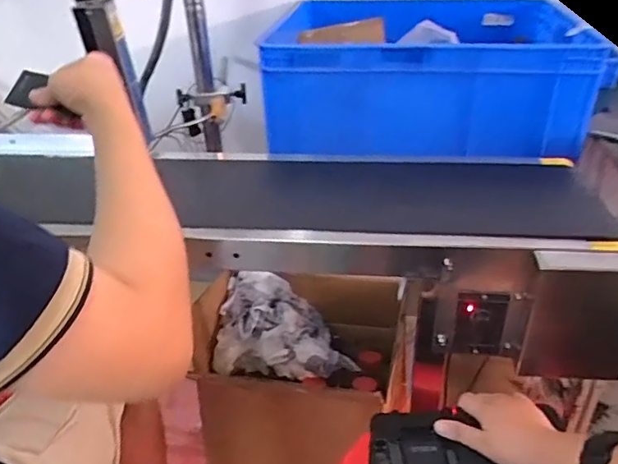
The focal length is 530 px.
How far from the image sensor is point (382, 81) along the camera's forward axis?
0.898 metres

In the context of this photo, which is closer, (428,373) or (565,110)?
(428,373)

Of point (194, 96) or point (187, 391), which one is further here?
point (187, 391)

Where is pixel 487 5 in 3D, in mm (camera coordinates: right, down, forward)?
(407, -518, 1211)

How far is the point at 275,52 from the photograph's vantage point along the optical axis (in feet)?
2.903

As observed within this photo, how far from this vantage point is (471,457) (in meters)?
0.585

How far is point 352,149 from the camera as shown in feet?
3.423

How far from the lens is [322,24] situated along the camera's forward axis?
3.805 feet

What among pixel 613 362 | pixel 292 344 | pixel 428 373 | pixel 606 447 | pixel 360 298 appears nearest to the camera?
pixel 606 447

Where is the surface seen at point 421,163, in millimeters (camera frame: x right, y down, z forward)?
(169, -103, 796)

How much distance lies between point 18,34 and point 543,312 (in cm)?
144.2

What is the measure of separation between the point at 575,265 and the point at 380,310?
73.4 centimetres

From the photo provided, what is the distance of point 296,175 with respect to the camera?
2.762 feet

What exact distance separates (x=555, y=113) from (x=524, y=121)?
0.090 meters

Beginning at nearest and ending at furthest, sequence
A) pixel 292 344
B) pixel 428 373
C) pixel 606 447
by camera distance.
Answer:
pixel 606 447
pixel 428 373
pixel 292 344

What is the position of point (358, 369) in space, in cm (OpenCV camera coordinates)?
(10.4, 28.9, 111.2)

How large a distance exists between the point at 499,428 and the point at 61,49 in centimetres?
141.5

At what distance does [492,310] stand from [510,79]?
0.446 metres

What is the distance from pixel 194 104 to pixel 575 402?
1.075 meters

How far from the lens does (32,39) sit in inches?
55.69

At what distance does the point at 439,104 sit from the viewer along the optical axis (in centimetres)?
92.7

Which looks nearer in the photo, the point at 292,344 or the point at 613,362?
the point at 613,362

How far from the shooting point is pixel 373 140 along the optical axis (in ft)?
3.344
